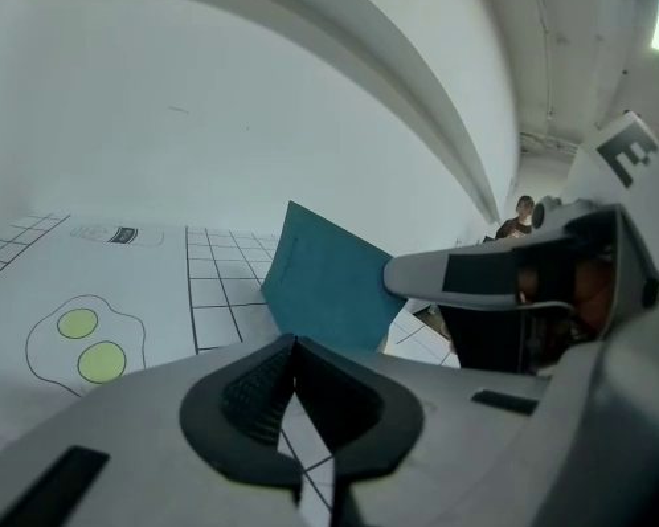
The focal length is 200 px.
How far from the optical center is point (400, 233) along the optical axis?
3.591 feet

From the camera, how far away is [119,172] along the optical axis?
26.3cm

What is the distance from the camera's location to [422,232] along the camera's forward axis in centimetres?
128.1

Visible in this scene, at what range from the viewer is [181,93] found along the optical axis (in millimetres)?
268

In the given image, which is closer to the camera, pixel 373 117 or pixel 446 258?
pixel 446 258

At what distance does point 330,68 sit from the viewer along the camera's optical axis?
442mm

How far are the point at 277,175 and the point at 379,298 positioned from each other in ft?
1.632

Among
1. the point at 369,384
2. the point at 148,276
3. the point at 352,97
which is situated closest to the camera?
the point at 369,384

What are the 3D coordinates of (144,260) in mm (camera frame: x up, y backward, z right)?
(-3, -244, -299)

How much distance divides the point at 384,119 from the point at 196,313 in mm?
857

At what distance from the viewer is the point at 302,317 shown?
0.702 feet

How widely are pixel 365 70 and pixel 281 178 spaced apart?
19.71 inches

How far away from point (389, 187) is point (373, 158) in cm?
18.2

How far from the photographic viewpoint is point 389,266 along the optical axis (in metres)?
0.133

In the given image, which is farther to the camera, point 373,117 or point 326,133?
point 373,117

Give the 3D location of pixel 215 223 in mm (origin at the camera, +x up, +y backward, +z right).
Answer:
(105, -470, -305)

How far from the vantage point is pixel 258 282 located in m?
0.329
